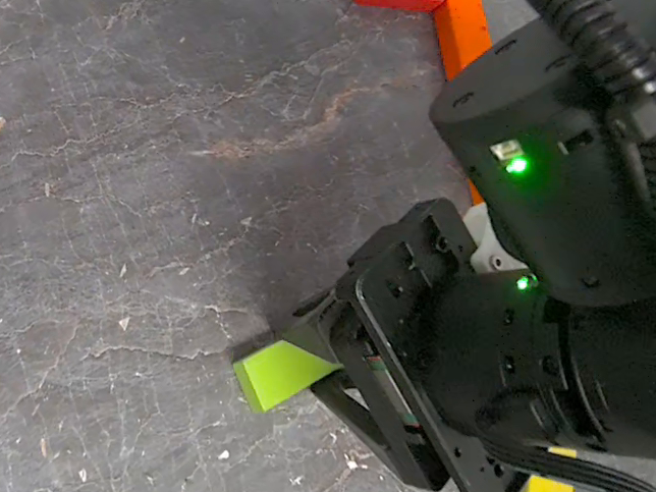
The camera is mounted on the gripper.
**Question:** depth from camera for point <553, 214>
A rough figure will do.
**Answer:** 186 mm

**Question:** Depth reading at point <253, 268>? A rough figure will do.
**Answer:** 370 mm

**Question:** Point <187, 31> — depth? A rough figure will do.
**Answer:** 382 mm

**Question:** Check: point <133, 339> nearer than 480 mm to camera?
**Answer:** yep

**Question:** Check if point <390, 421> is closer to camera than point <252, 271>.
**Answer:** yep

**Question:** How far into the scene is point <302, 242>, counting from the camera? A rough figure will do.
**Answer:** 392 mm

